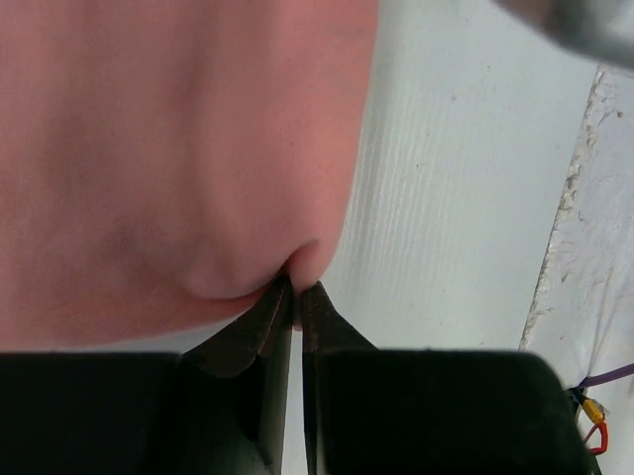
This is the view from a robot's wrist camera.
What is the depth separation between point [509, 207] and point [619, 326], the farther of the two?
[1] 113 millimetres
[2] 173 millimetres
=> [1] 113 millimetres
Estimate the distance between the camera and point [423, 295].
[1] 205 millimetres
[2] 60 millimetres
[3] 32 millimetres
[4] 111 millimetres
=> [1] 205 millimetres
distance camera point [263, 25]
[1] 201 millimetres
[2] 125 millimetres
=> [2] 125 millimetres
Point [619, 326] to point [263, 25], how far?
[1] 43 millimetres
[2] 376 millimetres
[3] 89 millimetres
[4] 183 millimetres
=> [2] 376 millimetres
